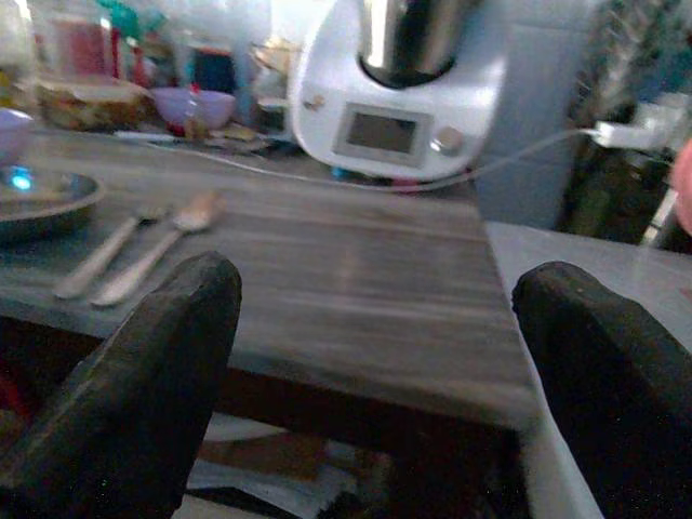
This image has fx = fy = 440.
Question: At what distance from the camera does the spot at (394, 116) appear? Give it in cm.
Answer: About 60.5 cm.

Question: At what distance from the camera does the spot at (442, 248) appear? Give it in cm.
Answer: About 42.7 cm.

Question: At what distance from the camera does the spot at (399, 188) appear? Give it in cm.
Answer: About 57.7 cm.

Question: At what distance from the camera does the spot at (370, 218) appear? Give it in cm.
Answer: About 47.3 cm.

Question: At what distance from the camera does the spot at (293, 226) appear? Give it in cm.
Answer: About 42.6 cm.

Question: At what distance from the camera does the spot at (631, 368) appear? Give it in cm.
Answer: About 6.4 cm.

